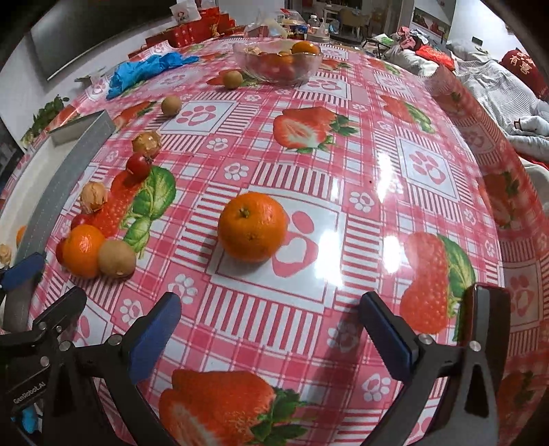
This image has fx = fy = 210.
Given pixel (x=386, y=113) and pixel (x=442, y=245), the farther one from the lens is pixel (x=386, y=113).
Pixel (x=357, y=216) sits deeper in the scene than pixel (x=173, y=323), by 42 millimeters.
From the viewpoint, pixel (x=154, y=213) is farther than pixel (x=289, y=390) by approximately 50 millimeters.
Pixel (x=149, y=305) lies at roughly 110 millimeters from the camera.
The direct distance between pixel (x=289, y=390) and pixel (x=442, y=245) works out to 150 millimeters.
